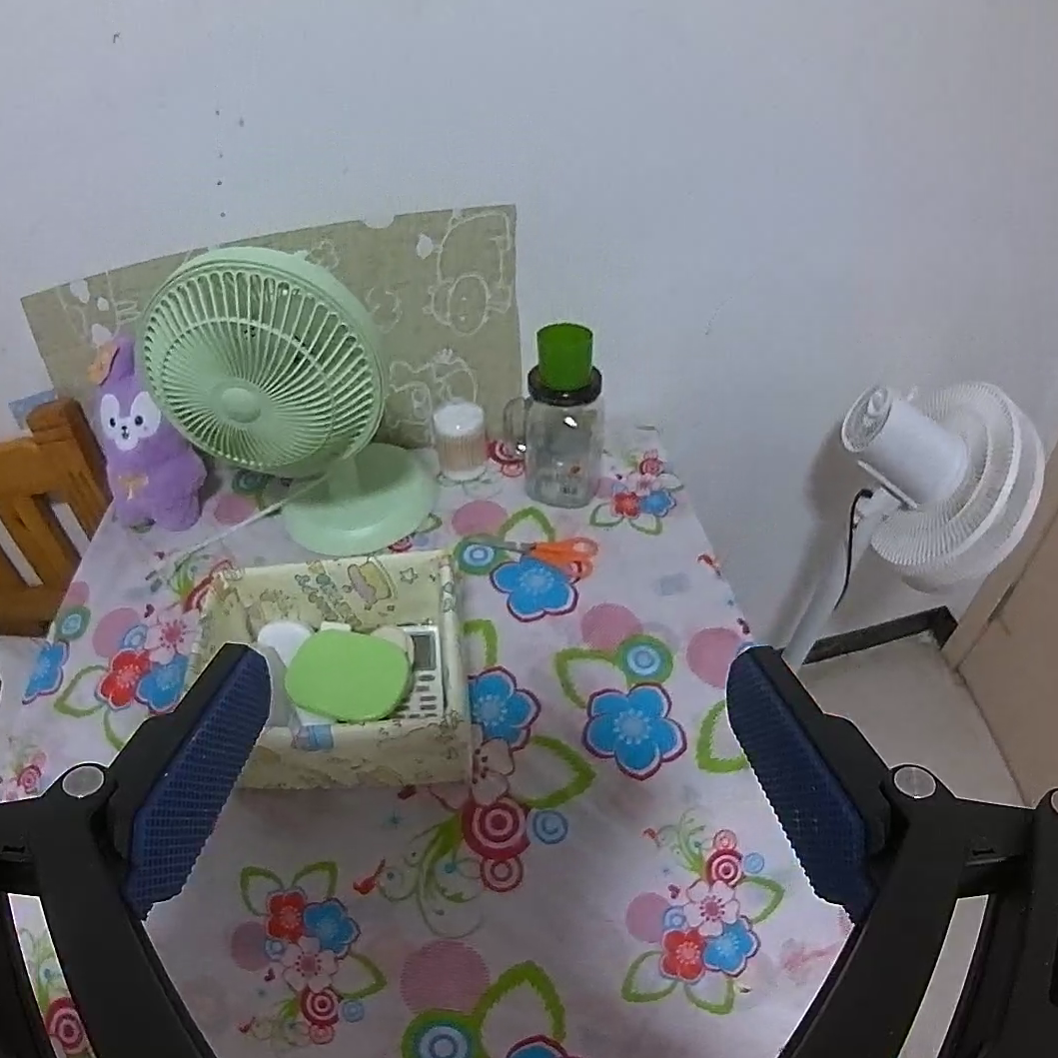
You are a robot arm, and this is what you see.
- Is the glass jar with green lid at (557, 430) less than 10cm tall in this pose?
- No.
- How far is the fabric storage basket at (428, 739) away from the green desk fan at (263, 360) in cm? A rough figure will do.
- 29cm.
